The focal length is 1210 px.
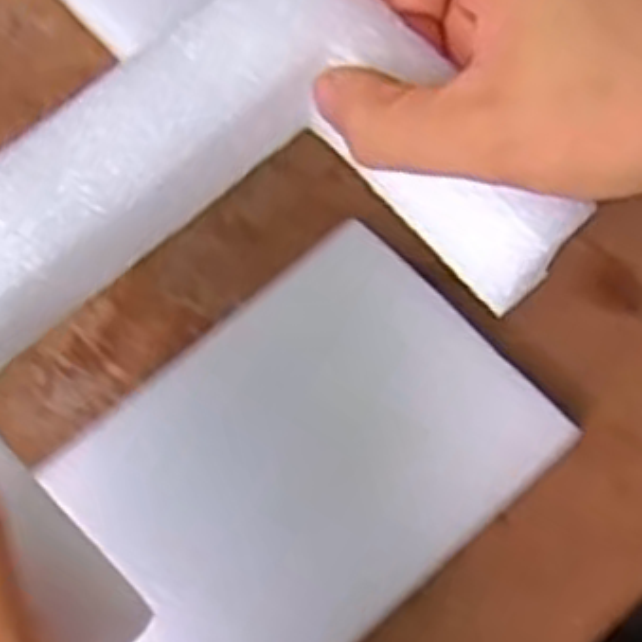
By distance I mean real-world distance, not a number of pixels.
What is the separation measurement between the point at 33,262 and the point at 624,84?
0.15 metres

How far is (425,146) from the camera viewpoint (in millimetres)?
309

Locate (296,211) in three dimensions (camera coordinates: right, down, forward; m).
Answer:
(-0.009, -0.040, 0.456)

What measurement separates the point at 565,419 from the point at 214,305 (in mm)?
130

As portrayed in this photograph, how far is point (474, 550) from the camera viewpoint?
40.9 cm

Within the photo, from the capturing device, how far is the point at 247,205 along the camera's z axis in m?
0.46

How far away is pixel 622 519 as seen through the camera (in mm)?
417

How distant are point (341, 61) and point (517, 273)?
2.91 inches

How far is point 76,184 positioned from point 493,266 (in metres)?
0.12

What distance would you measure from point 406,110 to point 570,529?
6.90 inches

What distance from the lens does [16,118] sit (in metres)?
0.46

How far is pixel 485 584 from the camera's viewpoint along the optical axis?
15.96 inches

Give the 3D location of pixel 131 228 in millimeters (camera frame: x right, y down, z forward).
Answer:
(-48, -24, 310)

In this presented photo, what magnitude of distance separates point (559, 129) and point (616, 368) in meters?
0.17

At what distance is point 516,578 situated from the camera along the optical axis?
40.7cm

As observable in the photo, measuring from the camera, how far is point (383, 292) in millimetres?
426

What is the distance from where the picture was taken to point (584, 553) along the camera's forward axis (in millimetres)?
412

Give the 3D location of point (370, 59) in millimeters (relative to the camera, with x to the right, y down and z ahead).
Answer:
(13, -69, 330)
